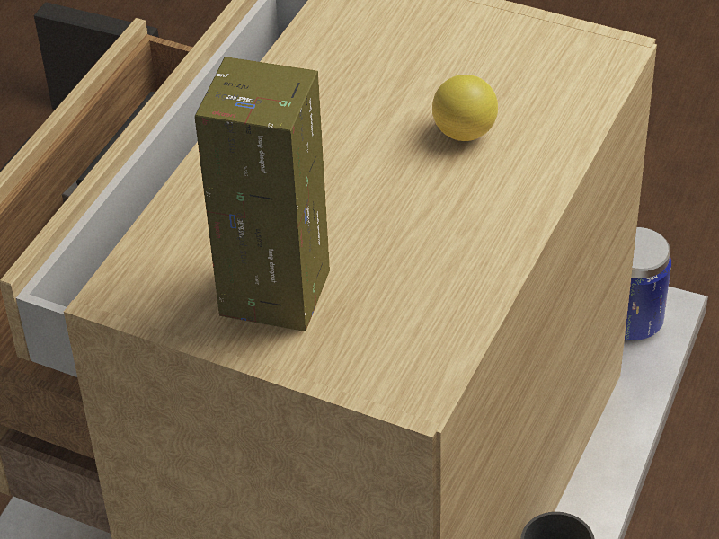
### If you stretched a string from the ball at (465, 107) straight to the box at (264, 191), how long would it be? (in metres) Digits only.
0.27

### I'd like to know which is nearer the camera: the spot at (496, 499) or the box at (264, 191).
box at (264, 191)

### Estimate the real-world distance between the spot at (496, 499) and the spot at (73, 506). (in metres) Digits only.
0.40

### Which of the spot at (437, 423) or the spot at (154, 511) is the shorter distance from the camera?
spot at (437, 423)

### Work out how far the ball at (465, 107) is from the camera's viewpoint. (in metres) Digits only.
1.54

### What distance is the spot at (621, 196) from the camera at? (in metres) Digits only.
1.71

